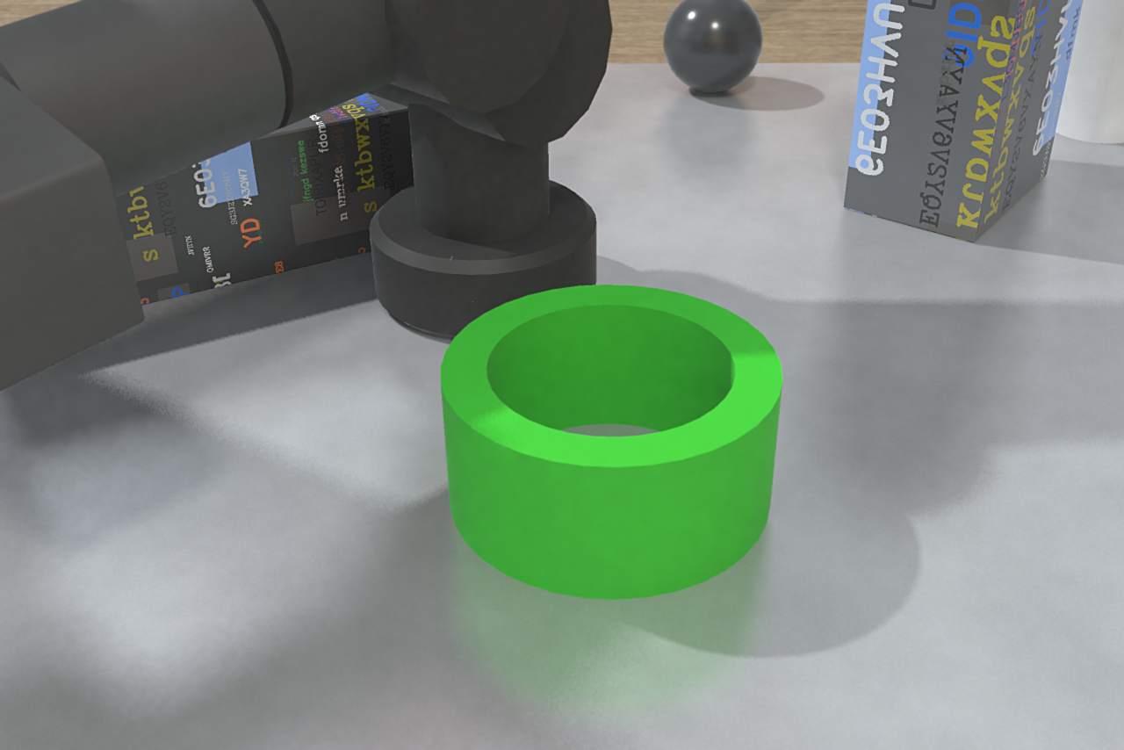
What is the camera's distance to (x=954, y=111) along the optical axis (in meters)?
0.533

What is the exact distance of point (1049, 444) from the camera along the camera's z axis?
16.73 inches

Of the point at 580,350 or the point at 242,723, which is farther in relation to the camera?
the point at 580,350

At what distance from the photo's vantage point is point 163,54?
13.43 inches

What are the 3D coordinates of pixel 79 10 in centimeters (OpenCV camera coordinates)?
(-13.2, -9.9, 34.0)

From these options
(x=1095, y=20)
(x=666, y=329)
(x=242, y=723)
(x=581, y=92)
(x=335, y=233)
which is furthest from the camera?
(x=1095, y=20)

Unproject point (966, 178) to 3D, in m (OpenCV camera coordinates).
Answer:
(0.176, -0.086, 0.543)

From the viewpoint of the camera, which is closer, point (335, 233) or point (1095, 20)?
point (335, 233)

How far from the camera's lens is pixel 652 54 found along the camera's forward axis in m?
3.572

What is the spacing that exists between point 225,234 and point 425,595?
0.721 feet

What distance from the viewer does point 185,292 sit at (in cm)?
52.1

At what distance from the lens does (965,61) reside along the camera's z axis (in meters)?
0.520

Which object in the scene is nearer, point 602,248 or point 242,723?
point 242,723

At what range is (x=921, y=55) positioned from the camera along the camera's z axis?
531 millimetres

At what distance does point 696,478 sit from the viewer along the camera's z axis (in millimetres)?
345

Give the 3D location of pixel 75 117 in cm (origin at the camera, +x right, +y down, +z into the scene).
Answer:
(-12.8, -6.8, 32.7)

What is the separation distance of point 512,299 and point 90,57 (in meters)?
0.188

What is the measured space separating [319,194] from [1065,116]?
0.393 m

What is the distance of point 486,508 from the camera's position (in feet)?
1.198

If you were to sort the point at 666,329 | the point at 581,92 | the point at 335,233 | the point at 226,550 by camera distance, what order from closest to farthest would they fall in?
the point at 226,550 → the point at 666,329 → the point at 581,92 → the point at 335,233

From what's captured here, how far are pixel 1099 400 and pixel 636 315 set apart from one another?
6.87 inches

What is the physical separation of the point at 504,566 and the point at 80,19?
0.635 feet

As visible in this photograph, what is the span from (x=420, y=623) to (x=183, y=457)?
120 mm
